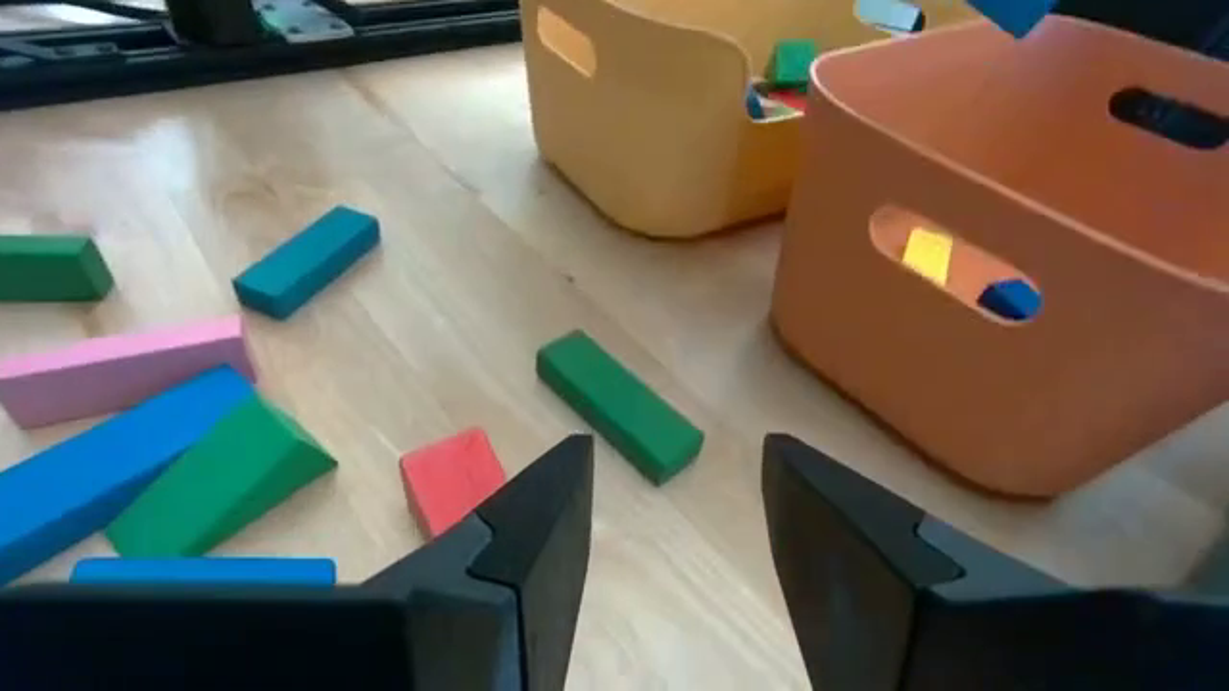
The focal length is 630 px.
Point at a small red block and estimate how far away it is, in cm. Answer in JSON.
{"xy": [452, 473], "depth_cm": 20.3}
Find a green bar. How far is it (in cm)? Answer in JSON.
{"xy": [615, 402], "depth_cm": 24.5}
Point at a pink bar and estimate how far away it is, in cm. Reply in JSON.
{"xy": [118, 369], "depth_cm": 21.6}
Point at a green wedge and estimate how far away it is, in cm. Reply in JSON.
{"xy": [219, 476], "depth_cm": 19.9}
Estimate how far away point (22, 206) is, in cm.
30.6
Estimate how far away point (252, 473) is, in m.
0.20
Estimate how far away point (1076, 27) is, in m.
0.36
